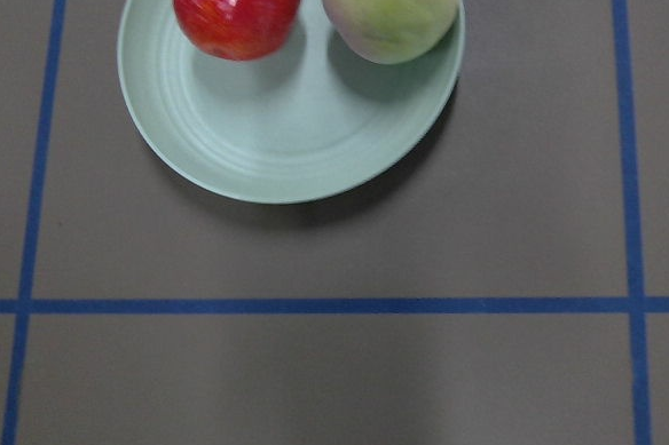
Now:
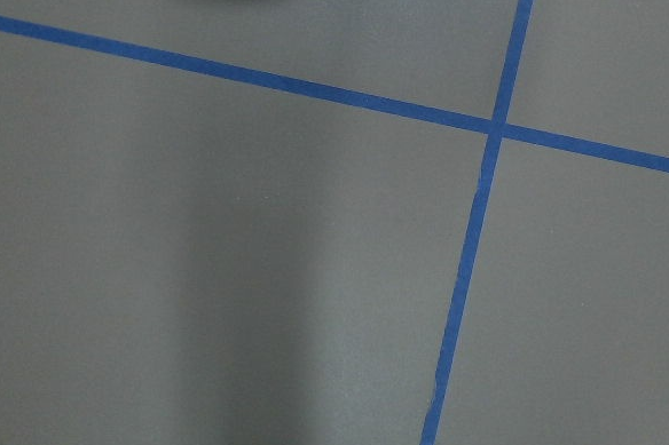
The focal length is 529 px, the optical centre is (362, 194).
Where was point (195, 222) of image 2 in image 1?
out of view
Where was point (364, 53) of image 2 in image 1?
[471, 256]
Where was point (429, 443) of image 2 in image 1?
out of view
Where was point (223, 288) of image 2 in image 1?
out of view
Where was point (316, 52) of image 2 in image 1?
[421, 266]
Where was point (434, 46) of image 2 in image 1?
[543, 232]
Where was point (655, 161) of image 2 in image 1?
out of view
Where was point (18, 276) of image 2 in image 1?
out of view
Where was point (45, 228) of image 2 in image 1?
out of view
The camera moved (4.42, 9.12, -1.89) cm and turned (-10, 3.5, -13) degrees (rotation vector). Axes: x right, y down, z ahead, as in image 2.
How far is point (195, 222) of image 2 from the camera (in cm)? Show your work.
Match in image 1: out of view, so can't triangulate
Depth by eye ≈ 37.2 cm
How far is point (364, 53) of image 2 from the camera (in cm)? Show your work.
Match in image 1: (471, 256)
Lens distortion: small
Corrected for the turn = (471, 256) rotated by (10, -3.5, 13) degrees = (431, 183)
Shift in y = 183 - 53 = 130 px
Pixels from centre = 183 - 194 = -11 px
Depth = (focal length * move down - pixels from centre * move ahead) / shift = (529 * 9.12 - (-11) * (-1.89)) / 130 = (4824.48 - 20.79) / 130 = 4803.69 / 130 = 37.0 cm
